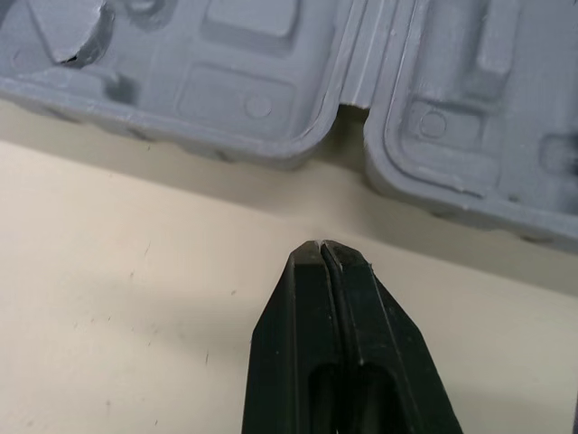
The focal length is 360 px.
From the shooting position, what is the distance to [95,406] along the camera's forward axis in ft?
0.319

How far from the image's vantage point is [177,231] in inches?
4.11

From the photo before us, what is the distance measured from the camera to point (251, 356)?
6.1cm

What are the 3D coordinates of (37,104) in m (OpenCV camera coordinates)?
(-0.073, -0.033, 0.101)

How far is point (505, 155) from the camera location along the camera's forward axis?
0.328 ft

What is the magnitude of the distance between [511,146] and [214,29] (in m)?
0.093

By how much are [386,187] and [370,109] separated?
2.0cm

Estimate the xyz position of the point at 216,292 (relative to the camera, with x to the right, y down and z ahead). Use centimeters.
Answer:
(-2.1, 2.1, 10.1)

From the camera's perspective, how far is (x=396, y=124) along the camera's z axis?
0.086 metres

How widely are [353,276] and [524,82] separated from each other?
0.261 ft

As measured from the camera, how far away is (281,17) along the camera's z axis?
10.5 centimetres

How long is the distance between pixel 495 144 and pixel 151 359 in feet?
0.376

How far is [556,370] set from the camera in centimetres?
9.7

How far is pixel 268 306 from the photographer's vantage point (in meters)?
0.072

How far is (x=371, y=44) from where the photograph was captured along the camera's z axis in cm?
9.5

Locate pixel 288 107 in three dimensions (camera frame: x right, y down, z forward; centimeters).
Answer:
(-0.1, -3.2, 10.2)

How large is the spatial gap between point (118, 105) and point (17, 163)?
43mm

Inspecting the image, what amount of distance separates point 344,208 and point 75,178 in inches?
3.22
